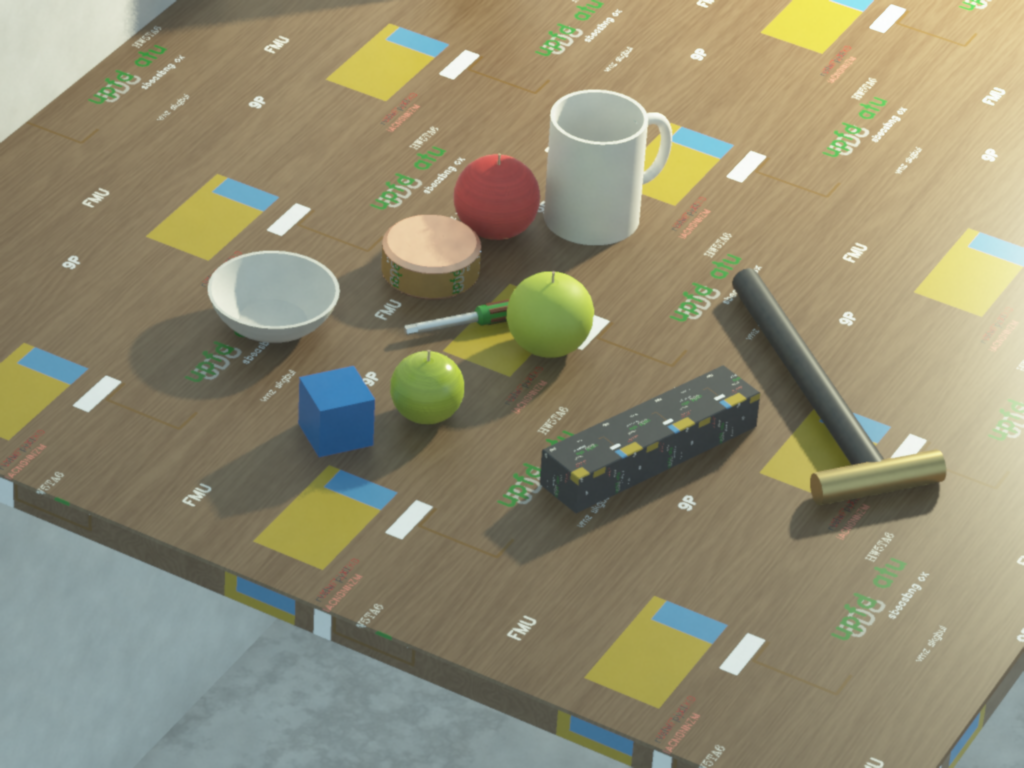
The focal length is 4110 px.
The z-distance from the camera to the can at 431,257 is 3.52 m.
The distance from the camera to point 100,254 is 3.56 m.
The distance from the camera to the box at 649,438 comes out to 3.34 m.
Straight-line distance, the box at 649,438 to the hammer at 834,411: 0.17 m.
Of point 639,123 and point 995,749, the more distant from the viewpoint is point 995,749.
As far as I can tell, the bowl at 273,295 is 3.52 m from the camera.
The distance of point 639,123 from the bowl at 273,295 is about 0.36 m.
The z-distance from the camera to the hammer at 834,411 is 3.40 m.
